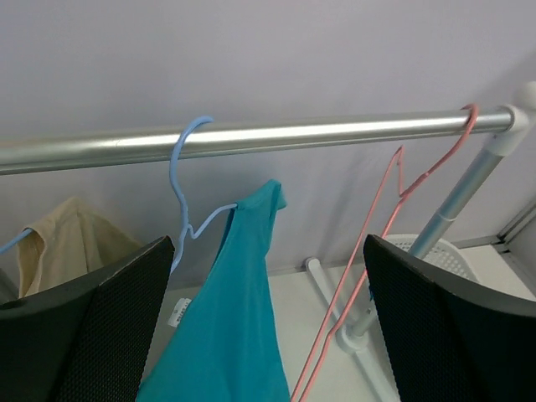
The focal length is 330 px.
hand lined up w/ the shiny metal rail to within 1.5 in? Return a boolean. Answer: false
The distance from the gripper fingertips to the teal t-shirt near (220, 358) is what, in inches? Answer: 10.9
Would a 0.9 in advance of the TCP along its approach vector fall short of the shiny metal rail? Return a boolean. Answer: true
